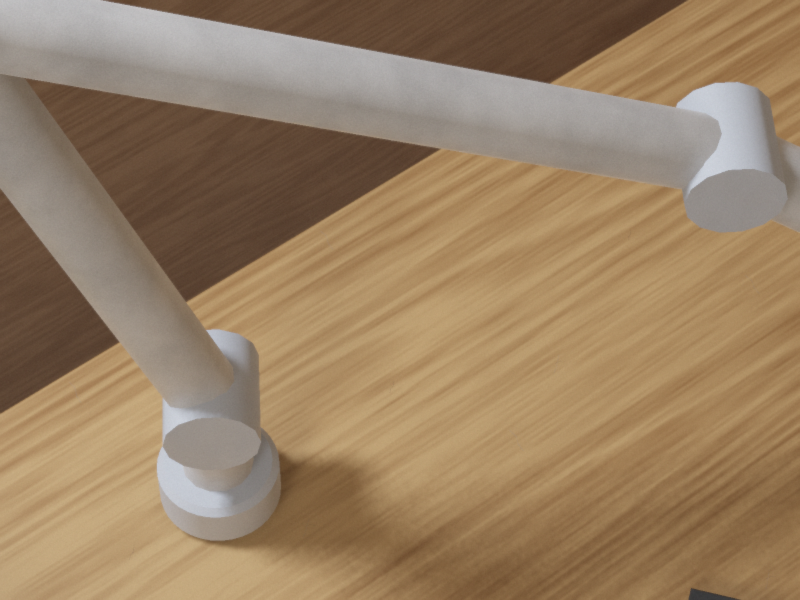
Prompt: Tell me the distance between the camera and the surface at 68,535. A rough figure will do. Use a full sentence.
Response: The surface at 68,535 lies at roughly 1.5 m from the camera.

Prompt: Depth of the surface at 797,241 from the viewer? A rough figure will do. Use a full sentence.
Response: In this image, the depth of the surface at 797,241 is roughly 1.7 m.

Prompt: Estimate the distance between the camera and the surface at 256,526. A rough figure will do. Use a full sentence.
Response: The camera is separated from the surface at 256,526 by 1.5 m.

